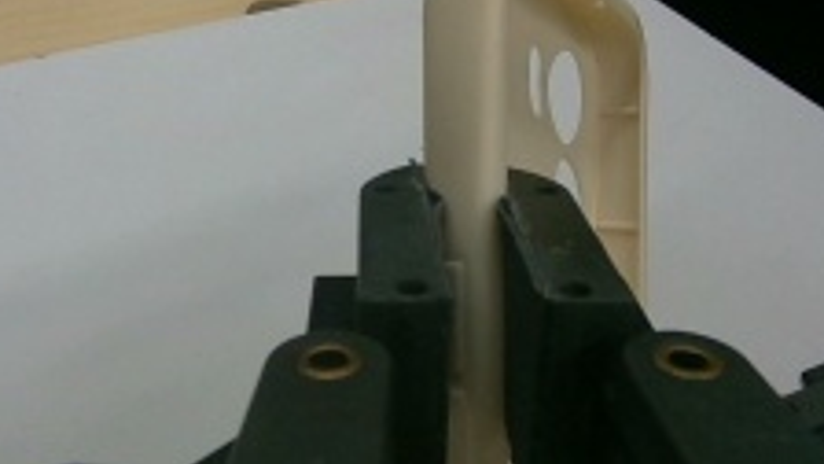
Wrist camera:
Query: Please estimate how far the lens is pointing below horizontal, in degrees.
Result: 44
